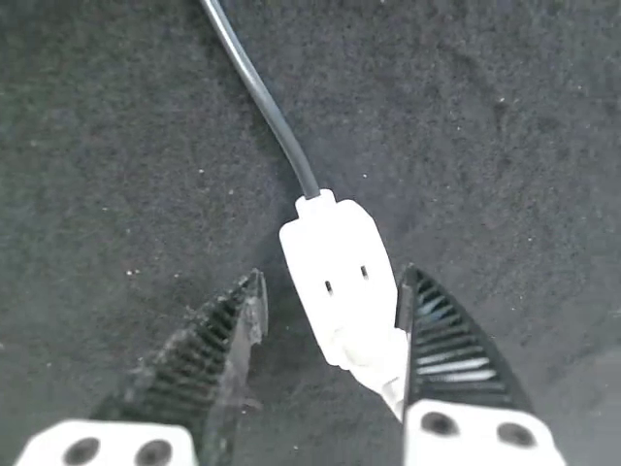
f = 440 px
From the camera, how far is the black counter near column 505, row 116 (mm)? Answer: 148
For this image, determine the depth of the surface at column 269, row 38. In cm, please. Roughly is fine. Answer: 12
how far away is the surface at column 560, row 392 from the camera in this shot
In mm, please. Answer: 222
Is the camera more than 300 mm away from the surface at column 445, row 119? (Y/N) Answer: N
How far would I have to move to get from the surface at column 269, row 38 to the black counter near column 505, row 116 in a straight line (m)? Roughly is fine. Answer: 0.08
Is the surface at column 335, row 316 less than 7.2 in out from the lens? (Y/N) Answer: Y
